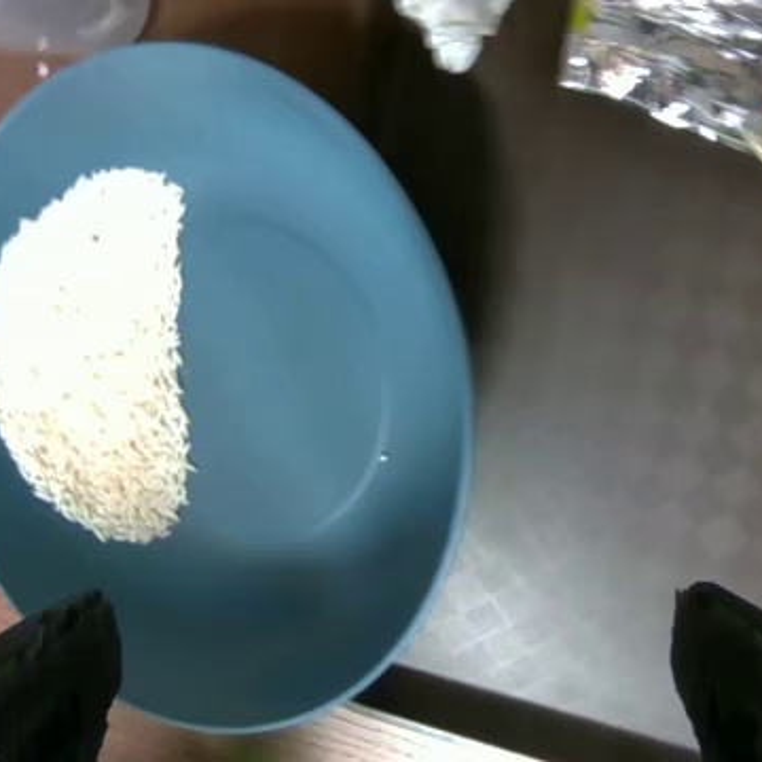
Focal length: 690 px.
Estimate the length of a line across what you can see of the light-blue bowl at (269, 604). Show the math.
Physical span ~ 19.7 cm
Edge pixels: (90, 59), (308, 714)
Apparent span = sqrt((308 - 90)**2 + (714 - 59)**2) = 690 px
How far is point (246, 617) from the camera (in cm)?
23.7
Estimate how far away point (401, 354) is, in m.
0.223
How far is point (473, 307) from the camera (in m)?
0.234
